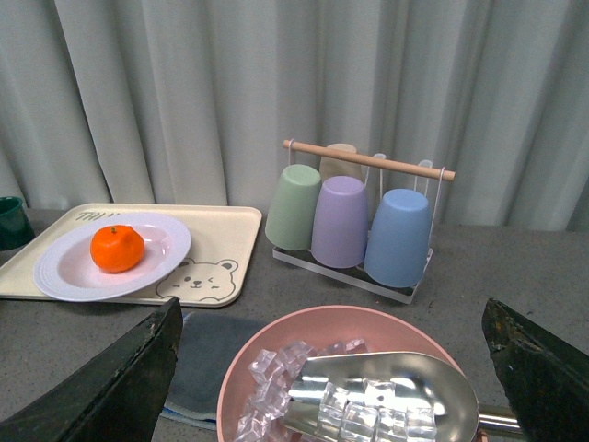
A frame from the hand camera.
<question>In this image, how far are the gripper's fingertips from the metal scoop at (387,395)? No need to be exact. Tell me briefly.</question>
<answer>Close to 9 in.</answer>
